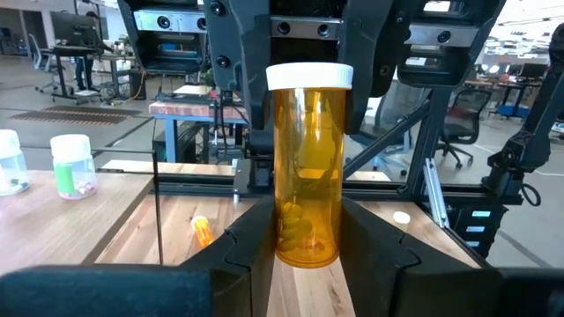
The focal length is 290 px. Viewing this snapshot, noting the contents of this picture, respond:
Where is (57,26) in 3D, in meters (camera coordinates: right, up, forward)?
(-3.586, 2.127, 4.479)

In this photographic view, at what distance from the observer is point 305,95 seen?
8.8cm

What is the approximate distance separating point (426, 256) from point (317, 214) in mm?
36

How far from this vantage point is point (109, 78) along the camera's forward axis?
5136 millimetres

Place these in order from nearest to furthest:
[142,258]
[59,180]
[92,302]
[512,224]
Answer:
[92,302] → [59,180] → [142,258] → [512,224]

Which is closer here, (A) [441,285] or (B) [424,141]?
(A) [441,285]

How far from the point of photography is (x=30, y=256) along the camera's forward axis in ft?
0.702

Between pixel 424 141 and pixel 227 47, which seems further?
pixel 424 141

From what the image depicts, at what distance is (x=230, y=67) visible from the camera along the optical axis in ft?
0.432

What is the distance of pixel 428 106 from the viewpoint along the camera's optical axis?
0.600 metres

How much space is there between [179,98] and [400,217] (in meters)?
1.586

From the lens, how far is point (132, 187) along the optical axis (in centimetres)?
33.0

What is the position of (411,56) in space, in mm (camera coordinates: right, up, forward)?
(67, 54, 147)

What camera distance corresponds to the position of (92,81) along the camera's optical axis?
5.019 m

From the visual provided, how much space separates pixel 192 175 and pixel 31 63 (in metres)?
6.022

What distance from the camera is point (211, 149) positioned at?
260.8 cm

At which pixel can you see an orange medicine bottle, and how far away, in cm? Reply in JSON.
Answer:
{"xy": [308, 167], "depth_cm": 9.1}

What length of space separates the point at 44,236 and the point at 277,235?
24.6 cm
